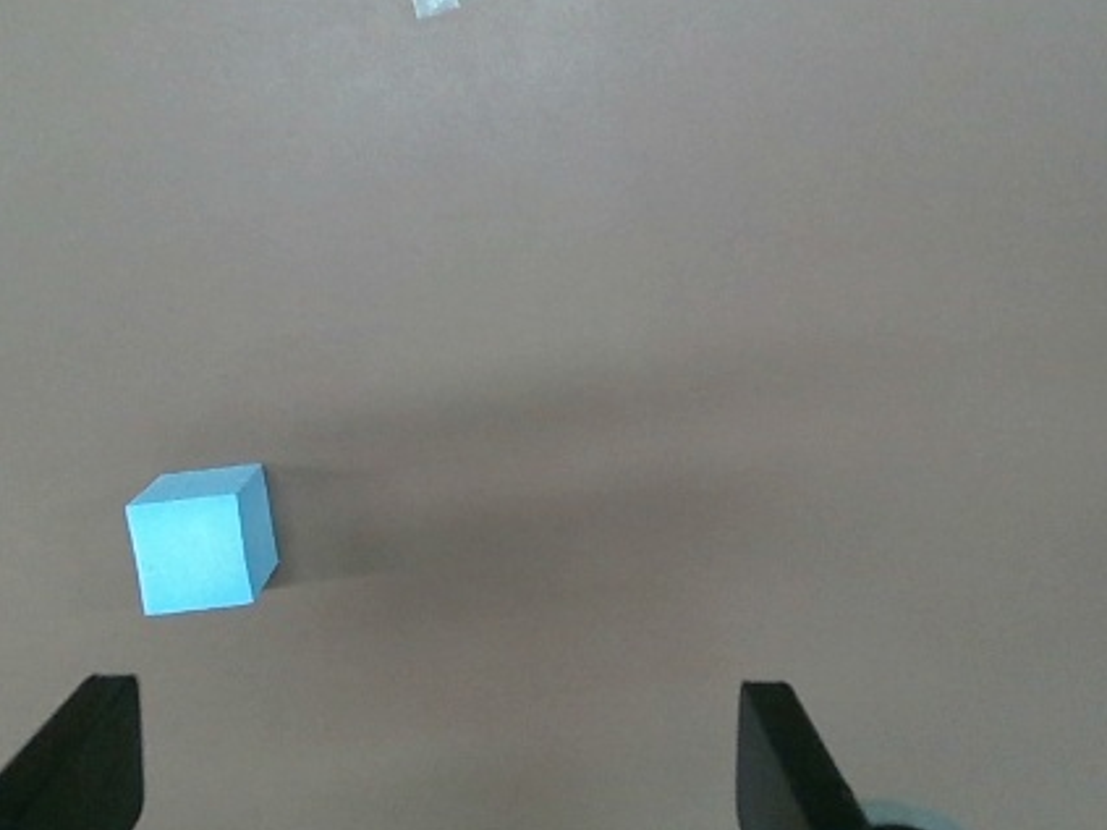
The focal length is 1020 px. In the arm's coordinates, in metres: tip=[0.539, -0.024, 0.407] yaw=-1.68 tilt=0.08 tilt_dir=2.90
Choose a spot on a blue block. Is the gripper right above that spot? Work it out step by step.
Blue block: at (197, 543)
Where the gripper would land: (497, 302)
Gap right in the image ≈ -0.159 m
Gap up in the image ≈ -0.115 m
Image right, in the arm's axes = (cos(yaw), sin(yaw)) = (cos(-1.68), sin(-1.68)) = (-0.109, -0.994)
Image up, in the arm's axes = (-sin(yaw), cos(yaw)) = (0.994, -0.109)
Move = gap right × image right + gap up × image up = -0.159 × (-0.109, -0.994) + (-0.115) × (0.994, -0.109) = (-0.097, 0.171) m
Target = tip + move = (0.539, -0.024) + (-0.097, 0.171) = (0.442, 0.147) m
Length of the move = √((-0.097)² + 0.171²) = 0.197 m
Lined up (within 0.02 m)? 0.197 ≥ 0.02, so no
